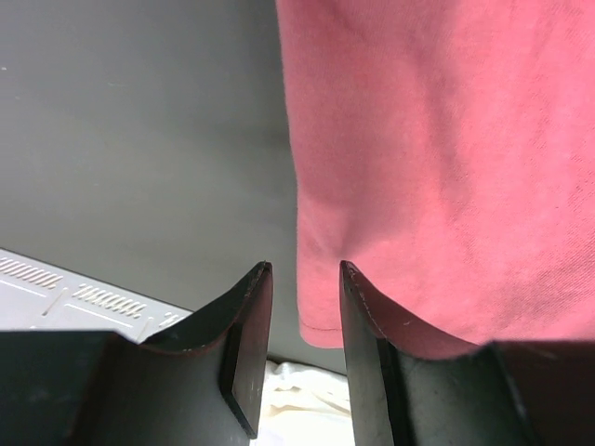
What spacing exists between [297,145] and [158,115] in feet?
0.217

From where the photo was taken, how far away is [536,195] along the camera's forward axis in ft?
0.382

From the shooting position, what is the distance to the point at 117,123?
0.520ft

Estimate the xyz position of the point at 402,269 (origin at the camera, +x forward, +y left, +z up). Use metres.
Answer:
(0.158, -0.043, -0.020)

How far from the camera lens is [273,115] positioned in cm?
13.1

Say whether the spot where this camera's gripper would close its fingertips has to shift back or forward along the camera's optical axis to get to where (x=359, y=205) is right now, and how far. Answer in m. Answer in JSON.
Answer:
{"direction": "back", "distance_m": 0.019}

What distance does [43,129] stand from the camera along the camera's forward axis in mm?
177

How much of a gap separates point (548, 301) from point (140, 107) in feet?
0.605

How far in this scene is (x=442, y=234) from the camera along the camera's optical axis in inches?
5.56

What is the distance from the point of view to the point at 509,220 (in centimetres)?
12.6

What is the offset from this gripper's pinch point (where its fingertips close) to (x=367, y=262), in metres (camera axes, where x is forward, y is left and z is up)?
(0.005, -0.027, 0.003)

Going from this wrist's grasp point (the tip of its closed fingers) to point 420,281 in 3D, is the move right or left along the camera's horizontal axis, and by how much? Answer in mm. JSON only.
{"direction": "right", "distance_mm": 52}

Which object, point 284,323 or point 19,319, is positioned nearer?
point 284,323

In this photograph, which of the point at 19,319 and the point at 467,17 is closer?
the point at 467,17

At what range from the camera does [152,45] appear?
12.5cm

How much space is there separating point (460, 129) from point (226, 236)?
0.430ft

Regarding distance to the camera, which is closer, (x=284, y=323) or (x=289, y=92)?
(x=289, y=92)

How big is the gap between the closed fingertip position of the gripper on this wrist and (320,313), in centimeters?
5.8

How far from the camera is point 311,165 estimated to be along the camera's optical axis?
125 millimetres

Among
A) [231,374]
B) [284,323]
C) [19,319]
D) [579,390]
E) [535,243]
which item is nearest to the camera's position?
[579,390]

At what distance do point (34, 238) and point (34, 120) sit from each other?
146mm

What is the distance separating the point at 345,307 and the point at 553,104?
8.3cm

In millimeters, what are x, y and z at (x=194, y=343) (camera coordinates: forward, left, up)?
(69, 21, -23)

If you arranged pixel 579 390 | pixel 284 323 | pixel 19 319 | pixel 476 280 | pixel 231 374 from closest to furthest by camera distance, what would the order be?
pixel 579 390, pixel 231 374, pixel 476 280, pixel 284 323, pixel 19 319

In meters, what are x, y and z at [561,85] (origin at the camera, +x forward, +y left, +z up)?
(0.092, -0.066, 0.035)

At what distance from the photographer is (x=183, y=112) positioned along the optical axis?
14.3 centimetres

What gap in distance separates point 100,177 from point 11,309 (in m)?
0.177
